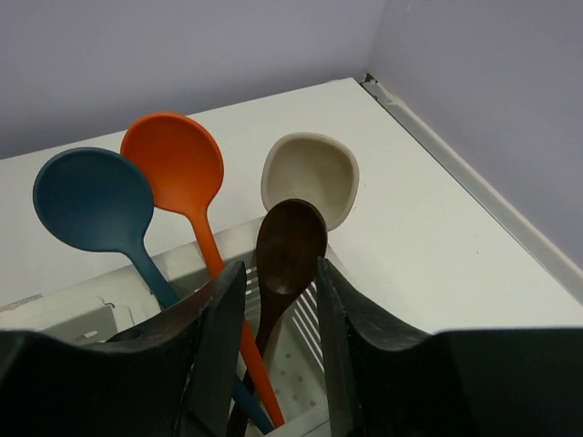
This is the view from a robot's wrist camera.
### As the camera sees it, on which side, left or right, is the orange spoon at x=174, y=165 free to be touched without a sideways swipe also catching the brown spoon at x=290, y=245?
left

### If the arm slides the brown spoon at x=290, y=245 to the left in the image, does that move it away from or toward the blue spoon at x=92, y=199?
toward

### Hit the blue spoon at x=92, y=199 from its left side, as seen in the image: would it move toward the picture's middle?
yes

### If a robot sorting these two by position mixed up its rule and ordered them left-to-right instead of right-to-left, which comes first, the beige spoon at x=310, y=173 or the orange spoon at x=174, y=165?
the orange spoon

